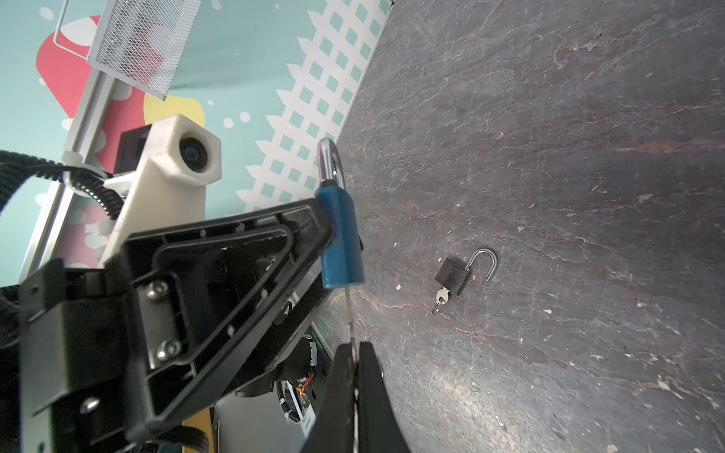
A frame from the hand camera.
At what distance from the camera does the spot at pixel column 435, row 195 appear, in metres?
Estimated at 0.357 m.
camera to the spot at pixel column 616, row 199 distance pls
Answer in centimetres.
About 21.9 cm.
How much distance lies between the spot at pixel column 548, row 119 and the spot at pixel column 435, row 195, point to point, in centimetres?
Roughly 14.4 cm.
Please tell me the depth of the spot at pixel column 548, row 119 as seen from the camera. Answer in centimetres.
27.3 cm.
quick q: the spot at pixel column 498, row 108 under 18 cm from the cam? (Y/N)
N
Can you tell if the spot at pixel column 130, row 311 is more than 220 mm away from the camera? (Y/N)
N
